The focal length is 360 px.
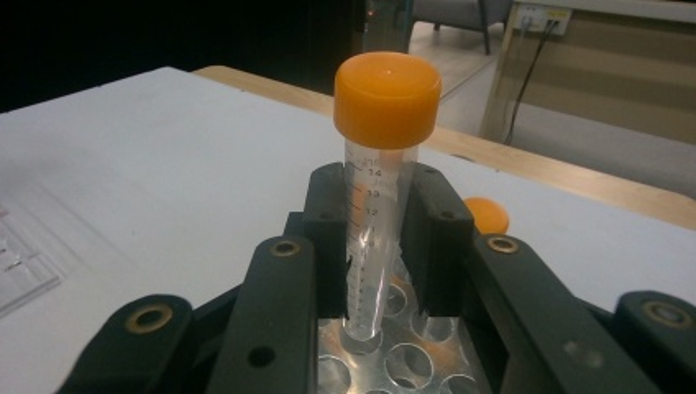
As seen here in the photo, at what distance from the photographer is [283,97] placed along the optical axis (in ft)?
1.96

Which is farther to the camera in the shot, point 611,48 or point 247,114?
point 611,48

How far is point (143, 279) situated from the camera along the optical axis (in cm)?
26.8

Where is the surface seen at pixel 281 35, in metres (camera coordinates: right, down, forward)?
(-0.250, -0.611, 1.347)

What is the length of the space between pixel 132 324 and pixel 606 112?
159.3 centimetres

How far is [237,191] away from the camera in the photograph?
35.9 centimetres

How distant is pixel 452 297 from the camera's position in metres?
0.08

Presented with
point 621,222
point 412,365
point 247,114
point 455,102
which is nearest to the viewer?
point 412,365

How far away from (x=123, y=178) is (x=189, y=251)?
148mm

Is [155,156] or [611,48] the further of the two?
[611,48]

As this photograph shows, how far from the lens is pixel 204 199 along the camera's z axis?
0.35 meters

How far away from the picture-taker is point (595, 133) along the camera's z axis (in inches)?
78.82

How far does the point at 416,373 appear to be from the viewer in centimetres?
14.3

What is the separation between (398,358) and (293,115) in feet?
1.34

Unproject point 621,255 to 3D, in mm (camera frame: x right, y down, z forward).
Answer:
(230, 49, 297)

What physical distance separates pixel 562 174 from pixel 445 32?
13.331ft

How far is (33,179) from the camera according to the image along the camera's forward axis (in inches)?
14.49
